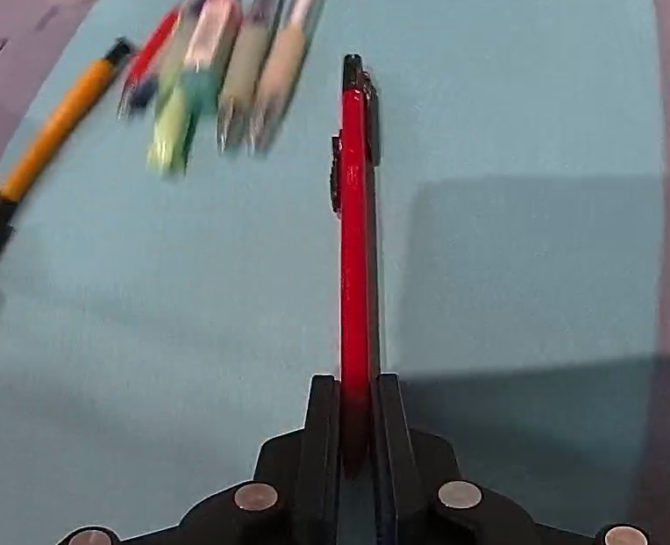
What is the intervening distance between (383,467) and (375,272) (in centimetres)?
6.4

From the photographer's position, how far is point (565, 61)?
15.4 cm

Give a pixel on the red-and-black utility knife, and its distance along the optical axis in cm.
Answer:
(357,213), 14.3 cm

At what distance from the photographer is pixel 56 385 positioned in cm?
15.5

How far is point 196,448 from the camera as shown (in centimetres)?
13.7

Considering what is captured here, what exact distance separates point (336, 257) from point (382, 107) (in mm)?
52

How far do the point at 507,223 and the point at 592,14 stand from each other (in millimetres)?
91

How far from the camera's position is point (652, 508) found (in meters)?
0.103

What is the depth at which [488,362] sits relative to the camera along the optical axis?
0.418 feet

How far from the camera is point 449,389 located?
0.128 meters

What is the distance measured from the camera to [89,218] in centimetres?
17.6

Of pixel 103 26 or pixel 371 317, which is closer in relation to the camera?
pixel 371 317

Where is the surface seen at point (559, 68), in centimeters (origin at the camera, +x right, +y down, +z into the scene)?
(7.2, -6.5, 15.4)

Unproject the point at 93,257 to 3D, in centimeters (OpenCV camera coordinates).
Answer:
(-8.1, -0.4, 16.9)

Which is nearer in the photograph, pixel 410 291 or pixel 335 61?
pixel 410 291

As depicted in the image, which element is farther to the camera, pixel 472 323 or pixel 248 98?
pixel 248 98

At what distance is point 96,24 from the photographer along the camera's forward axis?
22.5 cm

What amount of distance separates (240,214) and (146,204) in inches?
1.44
